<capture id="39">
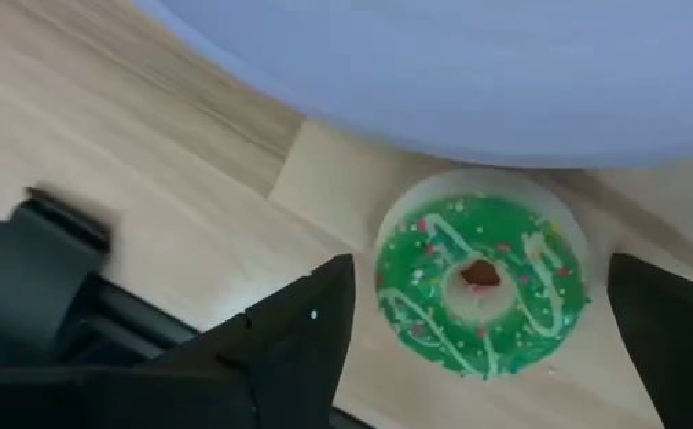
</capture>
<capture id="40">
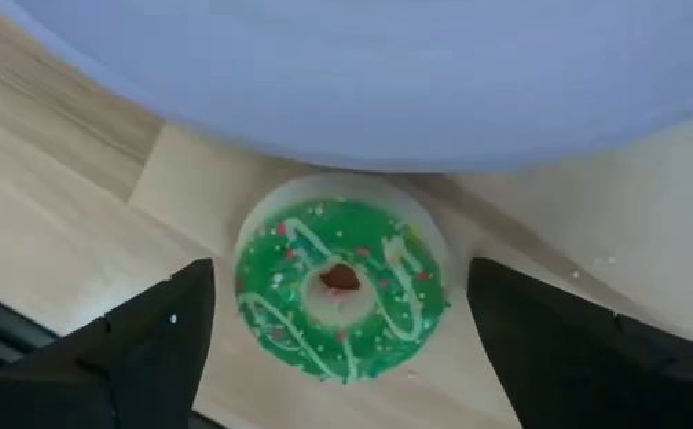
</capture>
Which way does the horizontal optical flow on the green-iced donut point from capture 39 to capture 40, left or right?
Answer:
Left.
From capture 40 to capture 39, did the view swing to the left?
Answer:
Yes.
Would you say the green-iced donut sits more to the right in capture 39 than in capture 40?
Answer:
Yes.
